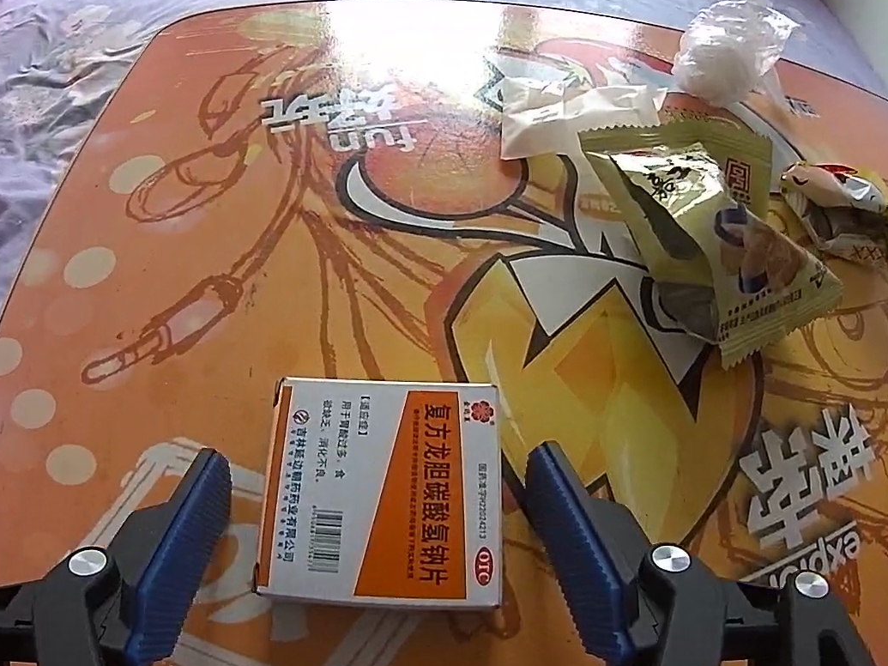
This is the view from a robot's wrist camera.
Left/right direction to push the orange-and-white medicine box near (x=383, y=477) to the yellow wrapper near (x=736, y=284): right.
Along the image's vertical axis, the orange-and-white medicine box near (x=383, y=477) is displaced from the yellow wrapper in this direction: down.
